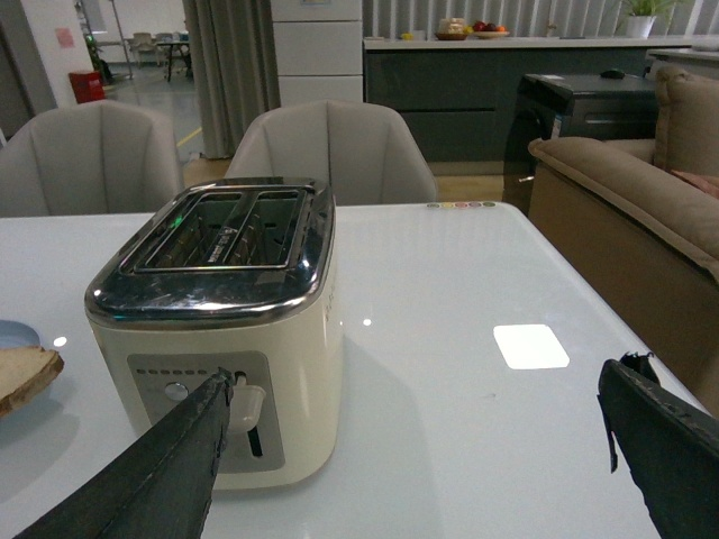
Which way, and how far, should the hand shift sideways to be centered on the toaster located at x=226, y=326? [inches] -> 3.3 inches to the left
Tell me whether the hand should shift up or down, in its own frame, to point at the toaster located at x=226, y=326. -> down
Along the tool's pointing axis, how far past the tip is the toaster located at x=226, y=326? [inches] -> ~5.1 inches
